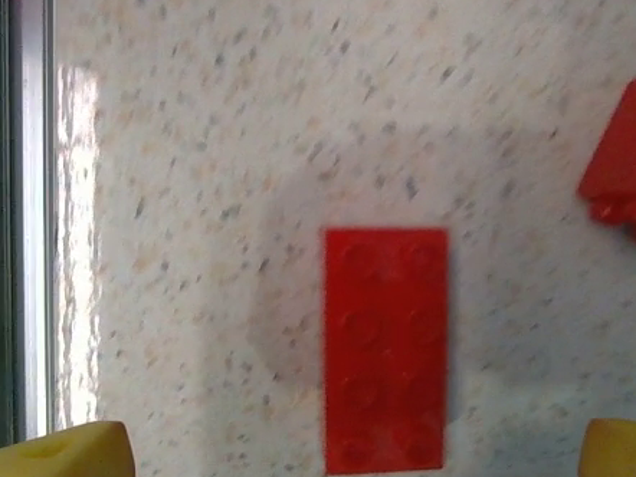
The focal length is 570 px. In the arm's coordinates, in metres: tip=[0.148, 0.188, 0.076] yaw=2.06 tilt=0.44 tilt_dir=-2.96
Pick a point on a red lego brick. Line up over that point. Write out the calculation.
Red lego brick: at (384, 313)
Going straight down, the gripper lands at: (327, 370)
Error right in the picture: about 0.014 m
Error up in the picture: about 0.014 m
Picture right, in the arm's axes = (cos(yaw), sin(yaw)) = (cos(2.06), sin(2.06)) = (-0.470, 0.883)
Picture up, in the arm's axes = (-sin(yaw), cos(yaw)) = (-0.883, -0.470)
Move = error right * picture right + error up * picture up = 0.014 * (-0.470, 0.883) + 0.014 * (-0.883, -0.470) = (-0.019, 0.006) m
Target = tip + move = (0.148, 0.188) + (-0.019, 0.006) = (0.129, 0.194) m
Distance to move = sqrt((-0.019)^2 + 0.006^2) = 0.01992 m
Lined up before moving (within 0.02 m)? 0.01992 < 0.02, so yes
